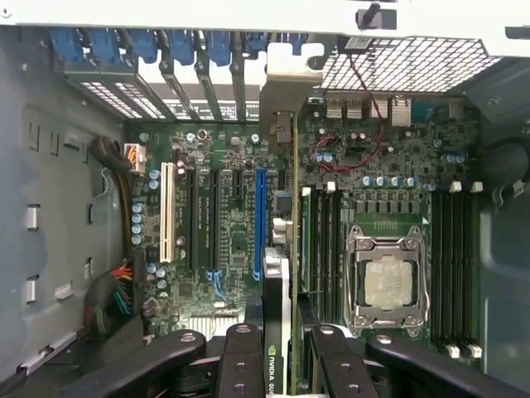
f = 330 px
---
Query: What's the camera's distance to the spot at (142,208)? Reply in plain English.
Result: It's 11.4 inches away.
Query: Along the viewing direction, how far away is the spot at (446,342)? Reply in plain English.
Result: About 11.5 inches from the camera.
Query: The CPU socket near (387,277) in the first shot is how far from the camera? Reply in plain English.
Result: Depth: 11.5 inches.
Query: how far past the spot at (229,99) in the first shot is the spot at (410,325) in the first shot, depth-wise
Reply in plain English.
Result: Approximately 2.4 inches.
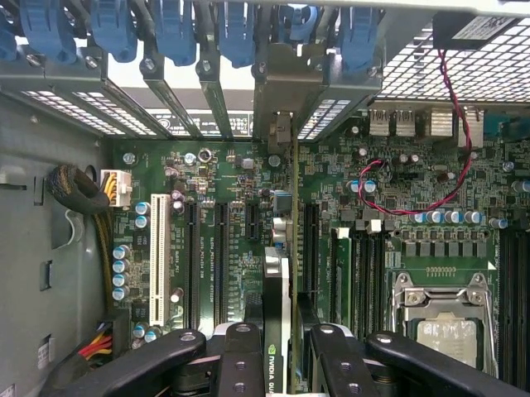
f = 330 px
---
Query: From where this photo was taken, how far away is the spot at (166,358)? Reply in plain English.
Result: About 3.4 inches from the camera.
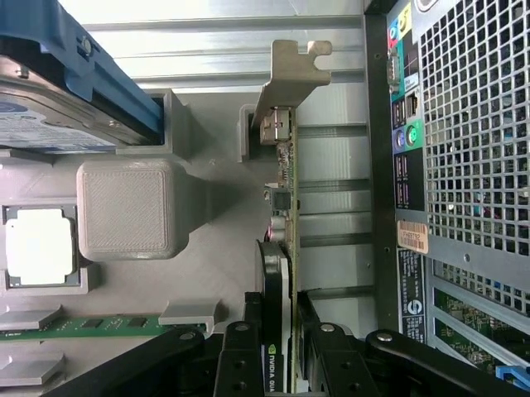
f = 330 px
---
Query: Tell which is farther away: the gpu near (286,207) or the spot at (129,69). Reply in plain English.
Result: That's the spot at (129,69).
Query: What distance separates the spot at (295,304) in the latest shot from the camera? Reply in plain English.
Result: 5.5 inches.
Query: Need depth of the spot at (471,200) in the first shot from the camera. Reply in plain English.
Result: Depth: 11.8 inches.
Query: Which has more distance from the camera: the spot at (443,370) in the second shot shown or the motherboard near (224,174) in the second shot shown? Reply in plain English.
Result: The motherboard near (224,174) in the second shot shown sits farther back.
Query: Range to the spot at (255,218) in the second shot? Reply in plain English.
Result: The spot at (255,218) in the second shot sits about 8.9 inches away.
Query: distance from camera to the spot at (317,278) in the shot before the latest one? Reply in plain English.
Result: Somewhere near 8.9 inches.
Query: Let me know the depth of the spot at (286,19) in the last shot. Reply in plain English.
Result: The spot at (286,19) in the last shot sits about 9.3 inches away.
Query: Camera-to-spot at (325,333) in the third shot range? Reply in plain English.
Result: Around 4.1 inches.
